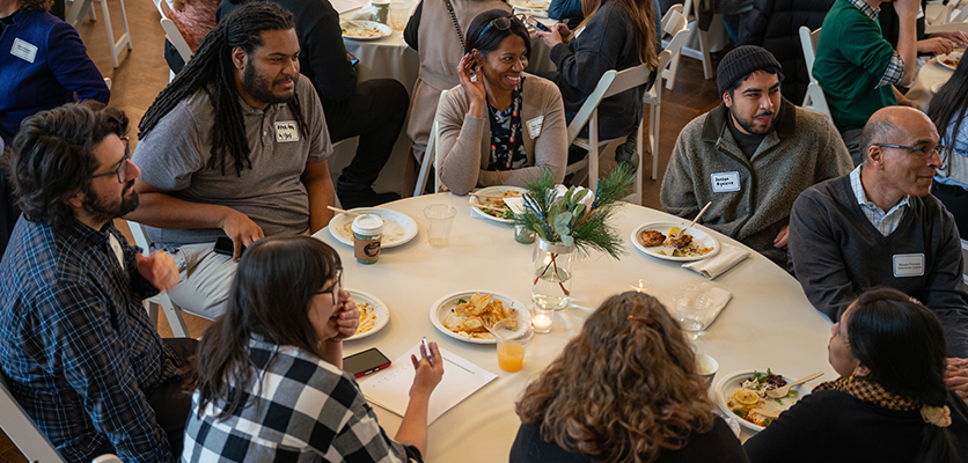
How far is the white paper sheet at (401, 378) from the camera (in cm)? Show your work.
Endpoints: (359, 384), (496, 375)
Real size ~ 32.9 cm
Size in pixels = sqrt((496 - 359)**2 + (384 - 375)**2) = 137 px
Focal length ~ 690 px
Depth = focal length * real size / size in pixels = 690 * 32.9 / 137 = 165.7 cm
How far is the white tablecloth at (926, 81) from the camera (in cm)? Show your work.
Endpoints: (935, 57), (907, 98)
Real size ~ 27.1 cm
Size in pixels = sqrt((935 - 907)**2 + (98 - 57)**2) = 50 px
Depth = focal length * real size / size in pixels = 690 * 27.1 / 50 = 374.0 cm
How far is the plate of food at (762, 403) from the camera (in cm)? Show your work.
Endpoints: (713, 392), (810, 392)
Real size ~ 23.5 cm
Size in pixels = 810 - 713 = 97 px
Depth = focal length * real size / size in pixels = 690 * 23.5 / 97 = 167.2 cm
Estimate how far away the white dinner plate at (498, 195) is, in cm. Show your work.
Endpoints: (468, 199), (520, 199)
Real size ~ 20.0 cm
Size in pixels = 520 - 468 = 52 px
Depth = focal length * real size / size in pixels = 690 * 20.0 / 52 = 265.4 cm
